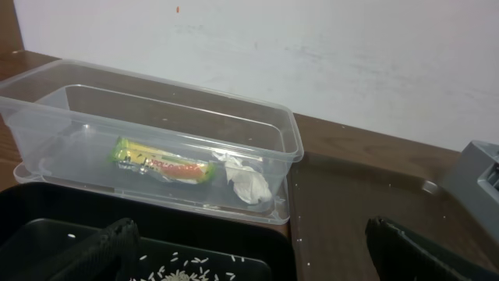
Q: If you want to line up with the black tray at pixel [49, 211], is it a left or a right move?
A: Left
Q: How much distance separates the camera from the black tray at pixel [49, 211]?
A: 249 mm
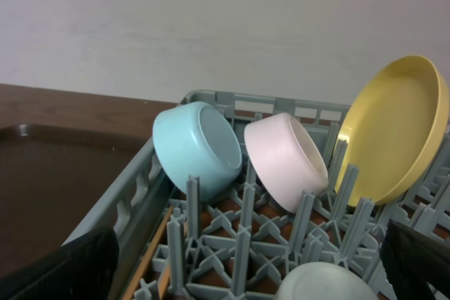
Q: If you want to line up with the blue bowl at pixel [194, 137], is it a left or a right move?
A: Left
Q: How much distance separates the camera from the blue bowl at pixel [194, 137]?
A: 272 mm
